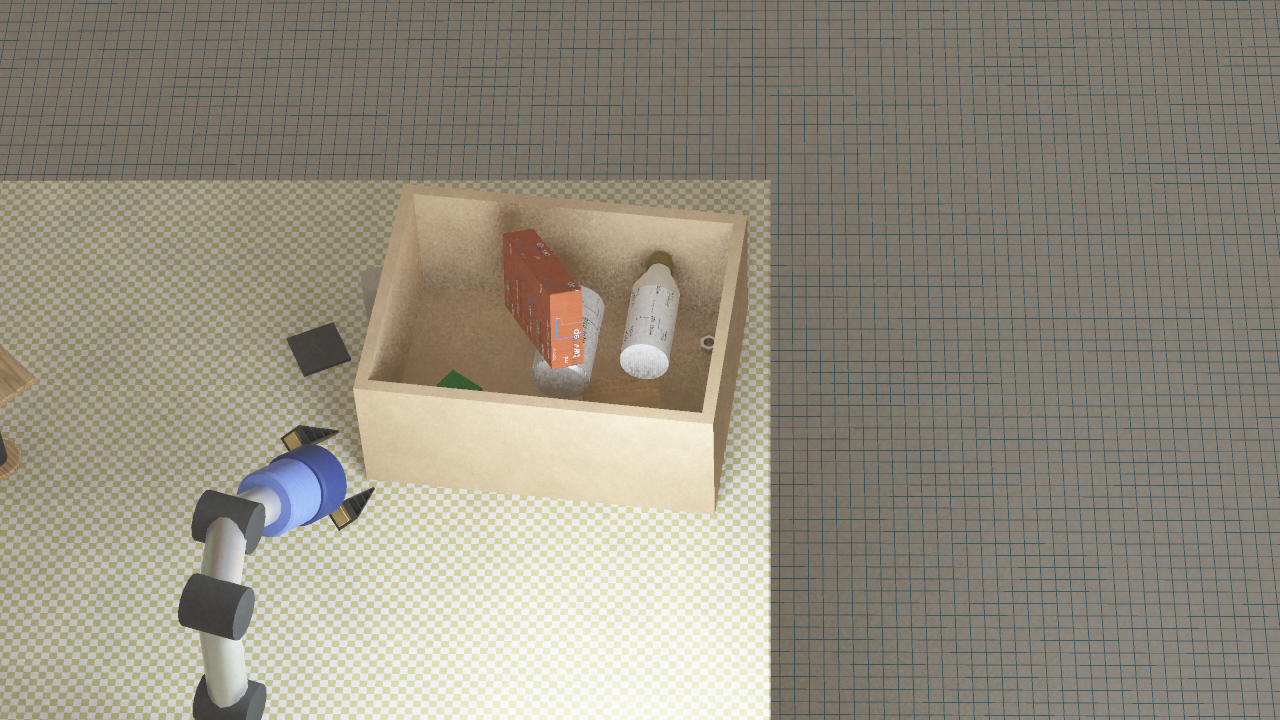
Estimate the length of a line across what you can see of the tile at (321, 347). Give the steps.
Physical span ≈ 5.9 cm
Opposite edges: (295, 357), (342, 341)
Span in pixels = √((342 − 295)² + (357 − 341)²) = 50 px
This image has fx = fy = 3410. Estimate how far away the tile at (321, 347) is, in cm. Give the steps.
Depth = focal length × physical span / span in pixels = 3410 × 5.9 / 50 = 402.4 cm
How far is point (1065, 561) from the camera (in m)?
4.531
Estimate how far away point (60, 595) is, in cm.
380.2
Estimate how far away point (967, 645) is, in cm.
445.4
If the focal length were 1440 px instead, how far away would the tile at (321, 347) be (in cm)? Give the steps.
Depth = focal length × physical span / span in pixels = 1440 × 5.9 / 50 = 169.9 cm
